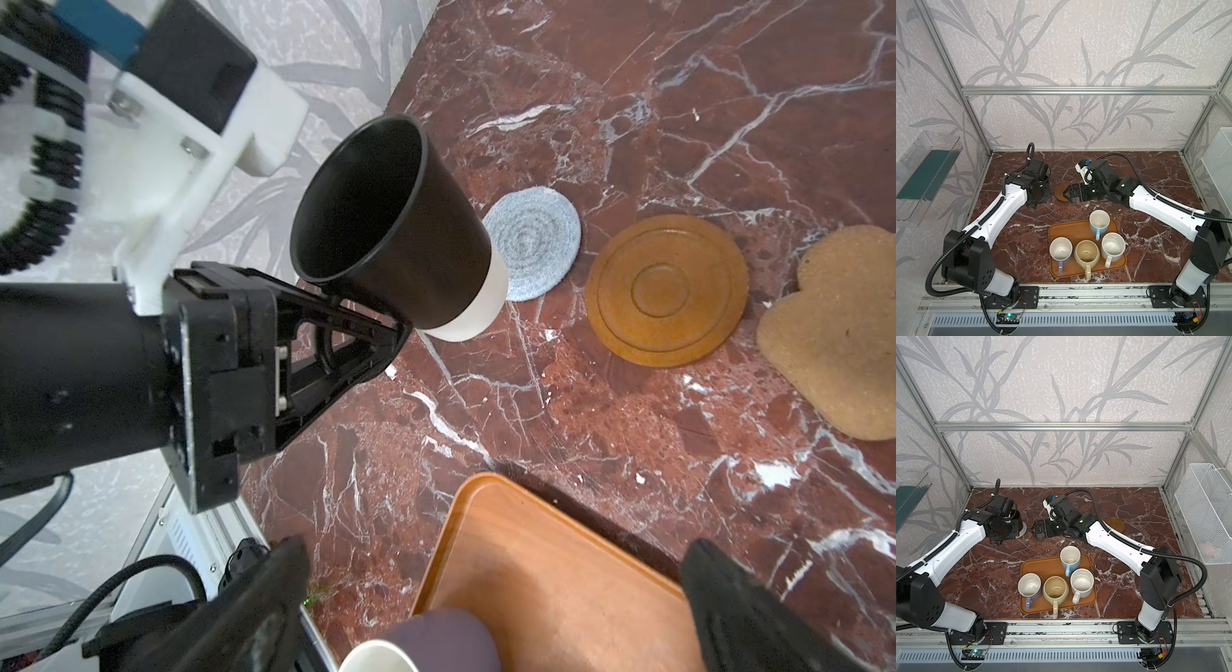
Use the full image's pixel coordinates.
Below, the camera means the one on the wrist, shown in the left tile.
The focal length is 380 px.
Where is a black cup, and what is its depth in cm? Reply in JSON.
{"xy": [395, 233], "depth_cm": 15.7}
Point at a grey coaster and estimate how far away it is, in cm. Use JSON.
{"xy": [538, 244], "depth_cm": 34.3}
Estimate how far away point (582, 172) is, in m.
0.35
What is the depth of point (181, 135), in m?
0.12
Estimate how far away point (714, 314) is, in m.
0.26
